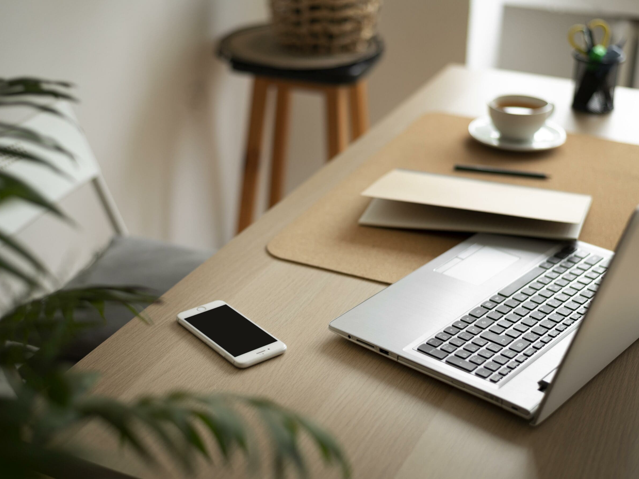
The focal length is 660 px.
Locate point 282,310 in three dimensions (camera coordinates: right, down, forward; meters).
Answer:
(-0.04, 0.08, 0.77)

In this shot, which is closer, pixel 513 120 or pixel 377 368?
pixel 377 368

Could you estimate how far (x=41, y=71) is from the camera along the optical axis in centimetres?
146

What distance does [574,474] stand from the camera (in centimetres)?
54

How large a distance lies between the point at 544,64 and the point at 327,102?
3.30 ft

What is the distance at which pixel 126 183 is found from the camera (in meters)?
1.77

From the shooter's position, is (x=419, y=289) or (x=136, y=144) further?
(x=136, y=144)

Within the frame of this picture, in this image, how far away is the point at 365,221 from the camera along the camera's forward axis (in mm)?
932

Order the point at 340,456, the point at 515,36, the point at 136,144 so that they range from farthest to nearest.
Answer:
the point at 515,36
the point at 136,144
the point at 340,456

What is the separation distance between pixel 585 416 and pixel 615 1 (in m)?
1.99

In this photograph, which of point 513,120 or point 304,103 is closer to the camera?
point 513,120

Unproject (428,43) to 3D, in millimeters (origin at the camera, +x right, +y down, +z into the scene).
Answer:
(379, -678, 2289)

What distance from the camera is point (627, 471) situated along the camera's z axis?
0.55m

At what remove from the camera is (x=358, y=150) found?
1193mm

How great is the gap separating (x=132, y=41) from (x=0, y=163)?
62 cm

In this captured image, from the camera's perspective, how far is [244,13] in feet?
7.13

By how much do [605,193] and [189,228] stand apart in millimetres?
1396

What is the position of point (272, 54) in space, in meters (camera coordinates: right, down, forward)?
(-0.13, -0.50, 1.80)

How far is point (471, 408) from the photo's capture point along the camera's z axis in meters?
0.62

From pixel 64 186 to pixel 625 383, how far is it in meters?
1.08

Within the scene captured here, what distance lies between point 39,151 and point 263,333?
82cm

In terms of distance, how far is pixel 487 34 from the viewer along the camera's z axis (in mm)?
2352

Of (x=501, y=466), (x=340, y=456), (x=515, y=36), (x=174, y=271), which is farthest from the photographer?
(x=515, y=36)
